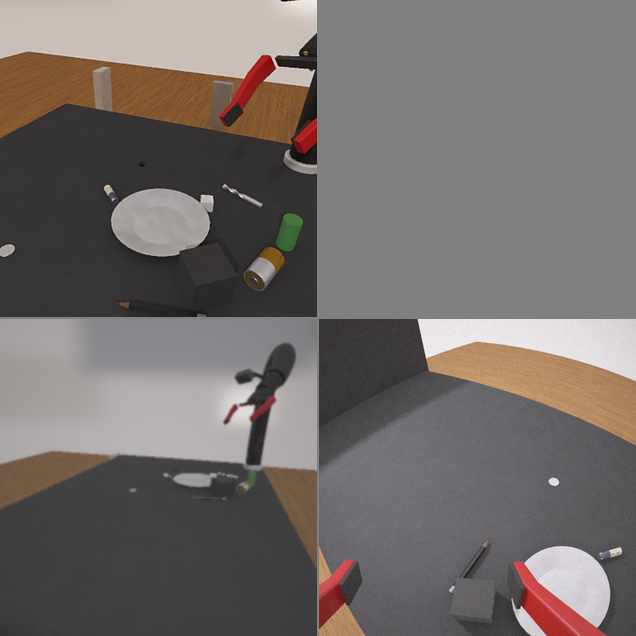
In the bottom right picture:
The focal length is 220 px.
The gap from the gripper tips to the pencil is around twenty-six centimetres.
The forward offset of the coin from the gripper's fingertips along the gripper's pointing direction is thirty-four centimetres.
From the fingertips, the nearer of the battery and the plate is the plate.
